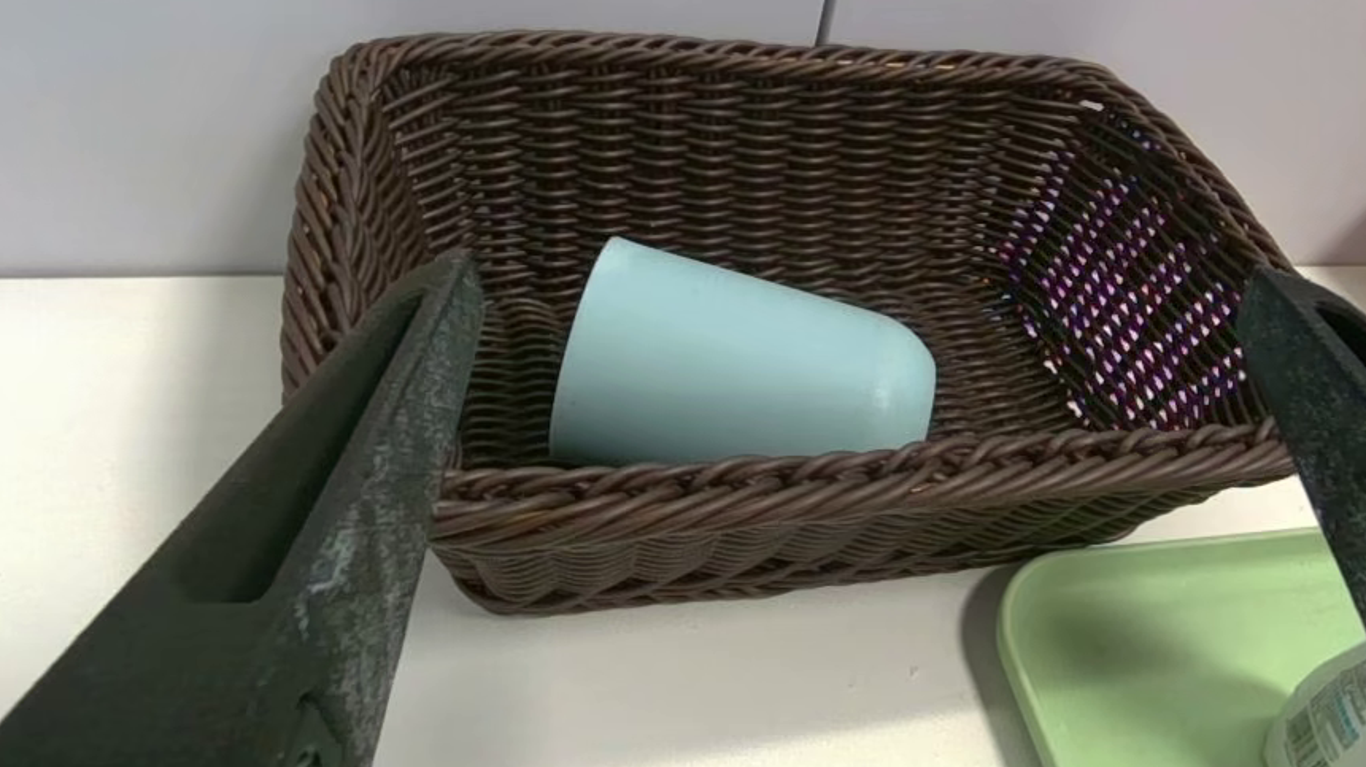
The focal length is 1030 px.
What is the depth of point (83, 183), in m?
0.353
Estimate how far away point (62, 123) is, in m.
0.337
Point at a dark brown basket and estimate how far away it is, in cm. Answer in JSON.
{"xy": [966, 191], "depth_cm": 42.4}
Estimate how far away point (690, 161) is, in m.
0.381
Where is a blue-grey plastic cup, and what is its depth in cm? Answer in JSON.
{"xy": [726, 366], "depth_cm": 28.4}
